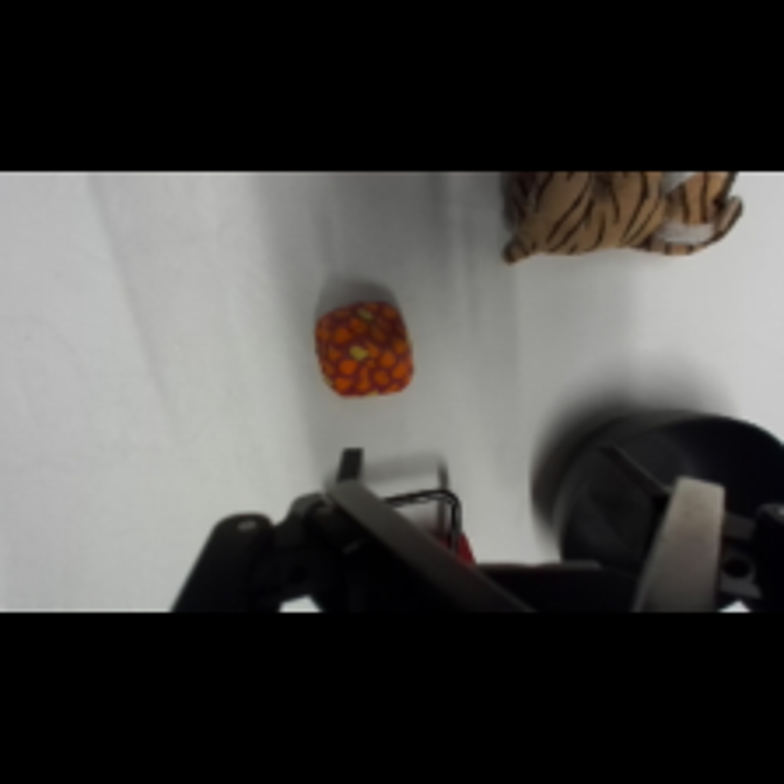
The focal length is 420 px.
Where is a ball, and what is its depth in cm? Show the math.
Position in the image: (365, 348)
Opposite edges: (316, 348), (411, 348)
Apparent size = 411 - 316 = 95 px
Physical size ~ 6.0 cm
Depth = focal length * physical size / apparent size = 420 * 6.0 / 95 = 26.5 cm
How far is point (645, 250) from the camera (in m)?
0.272
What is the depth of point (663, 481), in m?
0.355
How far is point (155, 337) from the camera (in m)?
0.300
